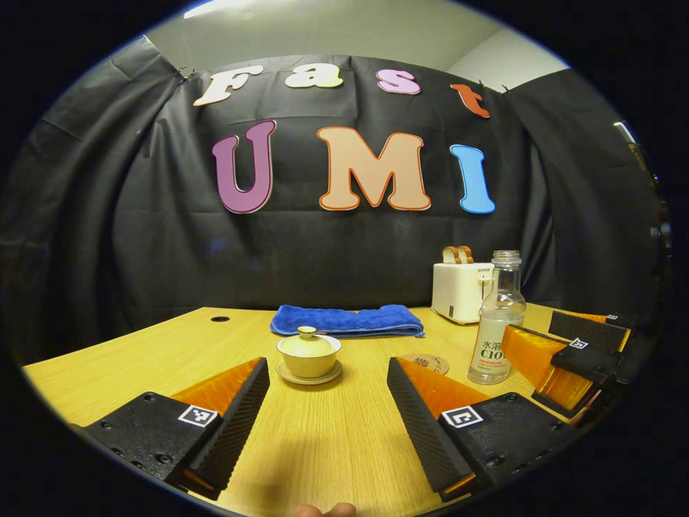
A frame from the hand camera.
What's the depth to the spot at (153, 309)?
Around 55.6 cm.
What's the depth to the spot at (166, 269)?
Around 59.0 cm.
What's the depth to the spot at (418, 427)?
Around 7.4 cm.
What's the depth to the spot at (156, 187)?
Around 54.8 cm.
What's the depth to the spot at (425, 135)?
Around 63.9 cm.
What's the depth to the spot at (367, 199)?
Around 63.4 cm.
